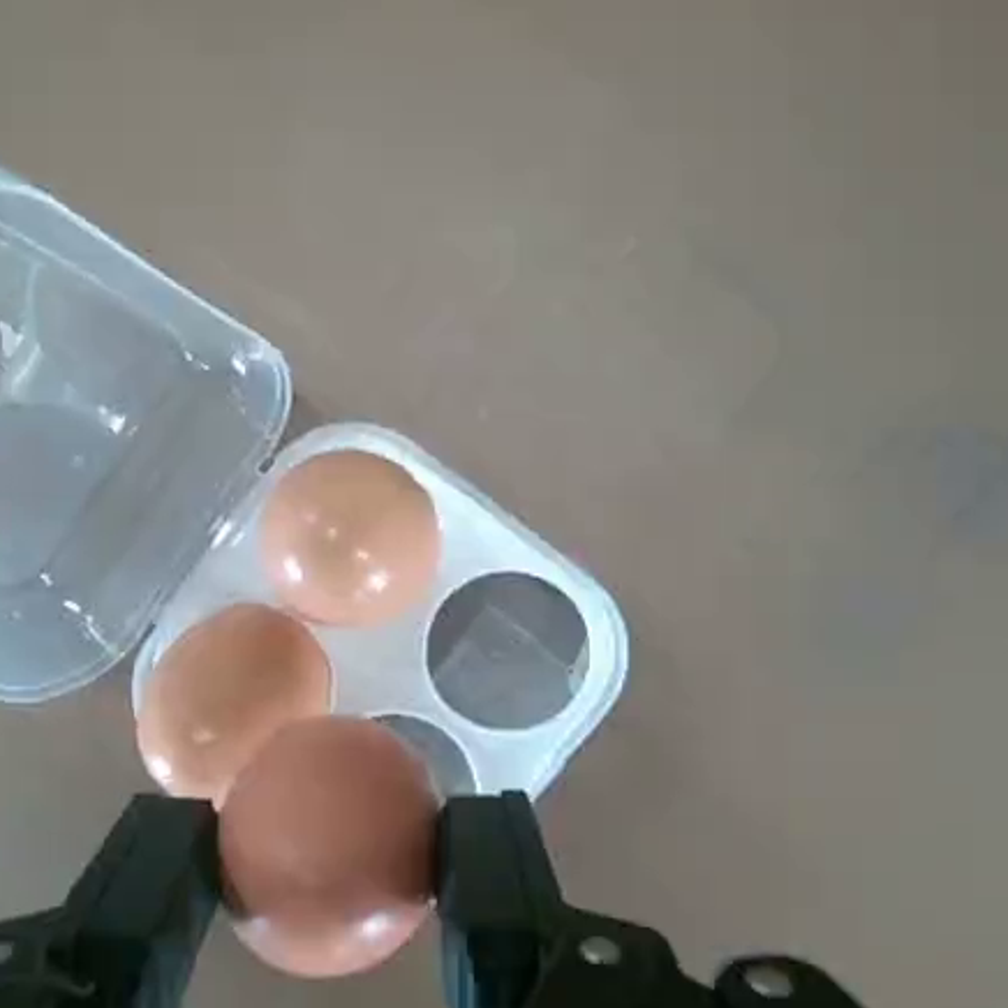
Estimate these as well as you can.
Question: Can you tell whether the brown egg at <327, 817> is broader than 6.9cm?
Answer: nope

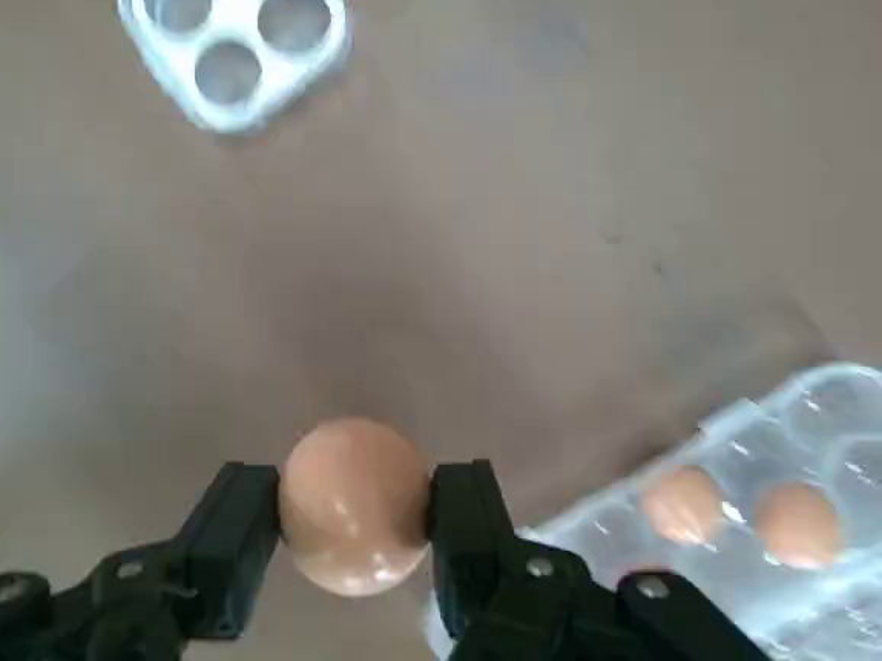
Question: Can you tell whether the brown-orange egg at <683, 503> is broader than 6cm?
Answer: nope

